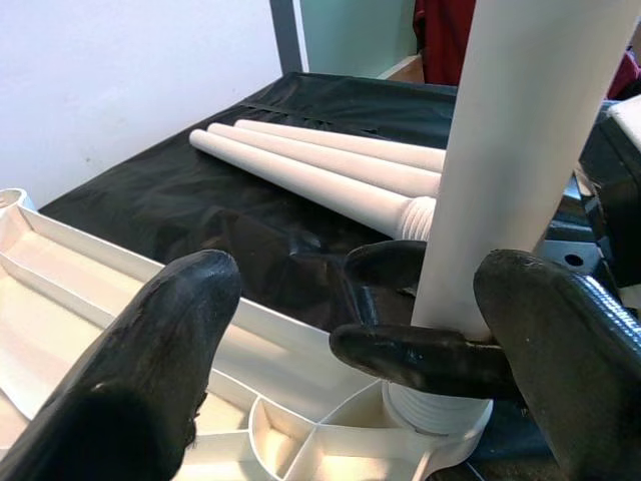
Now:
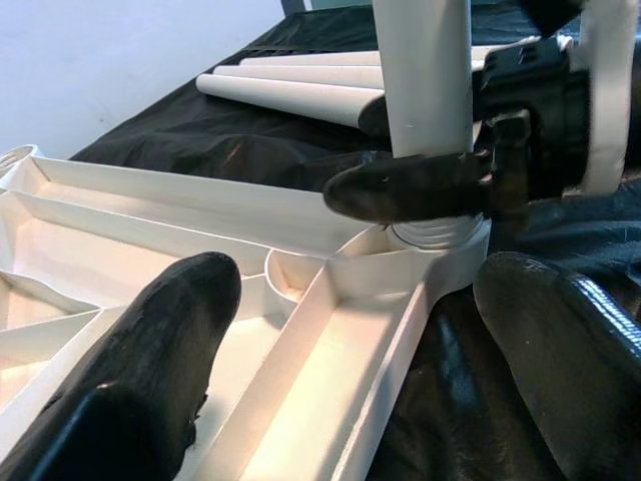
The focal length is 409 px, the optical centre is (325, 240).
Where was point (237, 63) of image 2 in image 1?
[233, 123]
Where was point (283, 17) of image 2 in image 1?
[281, 75]
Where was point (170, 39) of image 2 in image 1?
[168, 89]
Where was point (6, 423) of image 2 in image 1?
out of view
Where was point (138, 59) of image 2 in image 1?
[134, 106]
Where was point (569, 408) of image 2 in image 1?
on the gripper
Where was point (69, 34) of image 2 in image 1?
[68, 79]
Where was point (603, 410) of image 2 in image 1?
on the gripper
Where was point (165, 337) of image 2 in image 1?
on the gripper
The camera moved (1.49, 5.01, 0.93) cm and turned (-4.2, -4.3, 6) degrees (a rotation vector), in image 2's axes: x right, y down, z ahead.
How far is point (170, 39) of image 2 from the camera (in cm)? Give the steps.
Match in image 1: (168, 89)
Lens distortion: small
With the camera's turn undone = (168, 89) rotated by (4.2, 4.3, -6) degrees = (182, 75)
Parallax in y = 75 − 39 = 36 px
Pixels from centre = 75 − 240 = -165 px
Depth = (focal length × move down − pixels from centre × move ahead) ÷ parallax = (409 × 5.01 − (-165) × 0.93) ÷ 36 = (2049.09 − (-153.45)) ÷ 36 = 2202.54 ÷ 36 = 61.2 cm
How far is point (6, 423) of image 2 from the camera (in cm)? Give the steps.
Match in image 1: out of view, so can't triangulate
Depth ≈ 18.3 cm
